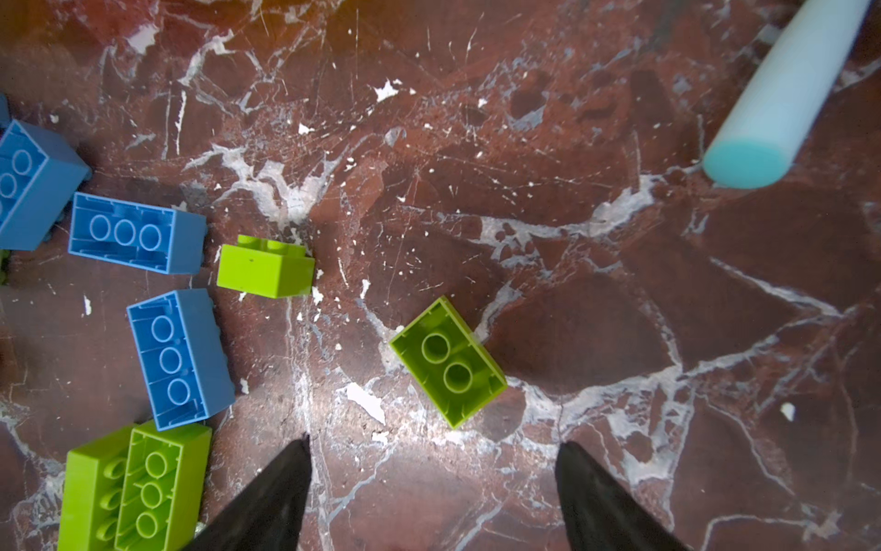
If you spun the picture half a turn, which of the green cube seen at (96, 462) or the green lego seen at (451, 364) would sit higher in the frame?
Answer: the green cube
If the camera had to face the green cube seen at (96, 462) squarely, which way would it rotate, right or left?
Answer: left
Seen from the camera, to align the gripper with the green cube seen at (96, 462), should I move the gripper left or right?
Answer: left
